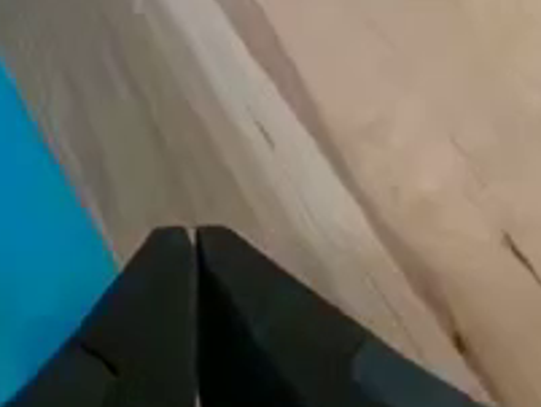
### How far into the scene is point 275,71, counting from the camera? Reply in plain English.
Point 275,71 sits about 134 mm away.

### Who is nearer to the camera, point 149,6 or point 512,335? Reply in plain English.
Point 512,335 is the nearer one.

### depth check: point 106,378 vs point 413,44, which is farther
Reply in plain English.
It would be point 413,44.

